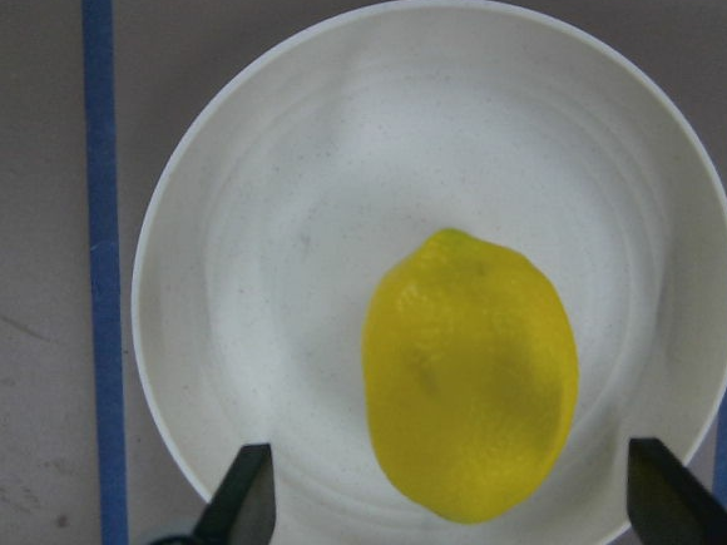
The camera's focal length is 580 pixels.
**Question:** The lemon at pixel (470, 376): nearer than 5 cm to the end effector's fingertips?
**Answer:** yes

